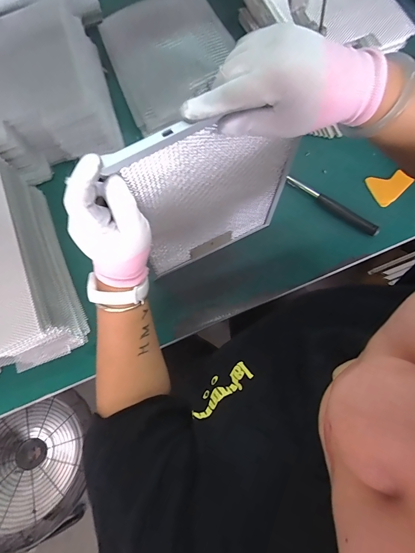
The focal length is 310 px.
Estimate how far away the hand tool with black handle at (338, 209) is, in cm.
62.7
